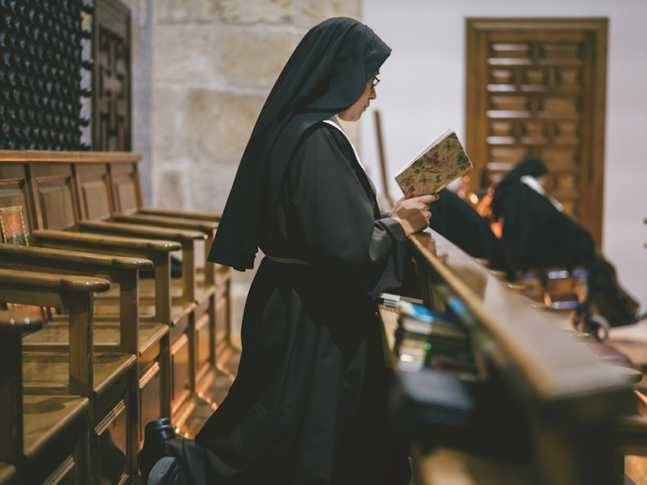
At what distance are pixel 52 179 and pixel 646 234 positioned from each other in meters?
6.55

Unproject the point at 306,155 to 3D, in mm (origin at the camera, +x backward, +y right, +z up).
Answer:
(-2038, -51, 269)

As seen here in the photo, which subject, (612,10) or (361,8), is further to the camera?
(612,10)

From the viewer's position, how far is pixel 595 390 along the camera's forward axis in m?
0.81

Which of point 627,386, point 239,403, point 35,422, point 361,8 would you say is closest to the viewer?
point 627,386

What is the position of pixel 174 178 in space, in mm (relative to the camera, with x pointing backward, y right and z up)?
(-5742, -1285, 555)

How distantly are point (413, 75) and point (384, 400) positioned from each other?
5908mm

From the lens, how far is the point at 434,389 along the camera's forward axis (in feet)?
4.42

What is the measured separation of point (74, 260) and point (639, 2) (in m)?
7.18

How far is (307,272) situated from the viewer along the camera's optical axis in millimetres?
2192

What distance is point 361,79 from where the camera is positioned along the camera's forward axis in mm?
2127

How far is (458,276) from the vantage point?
56.8 inches

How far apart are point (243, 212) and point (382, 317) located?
572 millimetres

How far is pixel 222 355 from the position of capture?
483 centimetres

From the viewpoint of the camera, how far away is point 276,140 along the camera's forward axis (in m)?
2.13

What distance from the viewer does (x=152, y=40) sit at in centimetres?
567

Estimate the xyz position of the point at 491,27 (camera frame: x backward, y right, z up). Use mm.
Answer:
(-7445, 1920, 2467)

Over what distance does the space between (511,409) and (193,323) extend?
2.64 metres

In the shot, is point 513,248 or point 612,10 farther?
point 612,10

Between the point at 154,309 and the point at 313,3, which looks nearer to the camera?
the point at 154,309

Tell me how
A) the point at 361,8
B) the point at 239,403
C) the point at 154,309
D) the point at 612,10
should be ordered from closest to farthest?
1. the point at 239,403
2. the point at 154,309
3. the point at 361,8
4. the point at 612,10

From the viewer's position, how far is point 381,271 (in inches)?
82.0

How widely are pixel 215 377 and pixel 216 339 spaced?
340 mm
